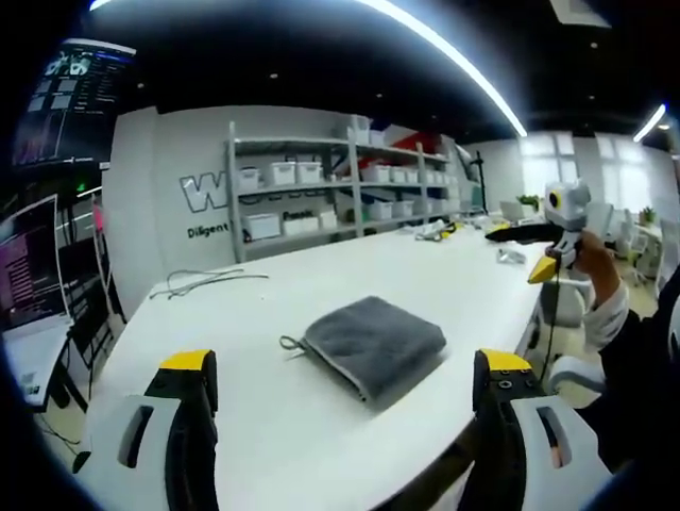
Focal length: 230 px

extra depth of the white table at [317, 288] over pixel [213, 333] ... 0.8 ft
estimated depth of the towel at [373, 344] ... 1.0 ft
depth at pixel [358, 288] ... 2.2 ft
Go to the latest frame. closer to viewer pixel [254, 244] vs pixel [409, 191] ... pixel [254, 244]
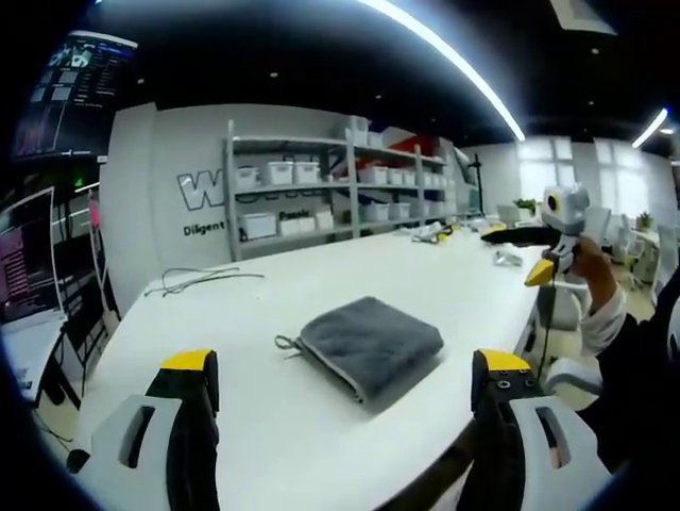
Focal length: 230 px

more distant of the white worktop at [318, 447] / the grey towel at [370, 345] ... the grey towel
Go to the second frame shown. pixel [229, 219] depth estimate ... 8.3 ft
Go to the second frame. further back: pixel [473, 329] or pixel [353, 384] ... pixel [473, 329]
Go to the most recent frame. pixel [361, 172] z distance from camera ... 10.8 ft
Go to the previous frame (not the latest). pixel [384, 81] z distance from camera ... 8.0 ft
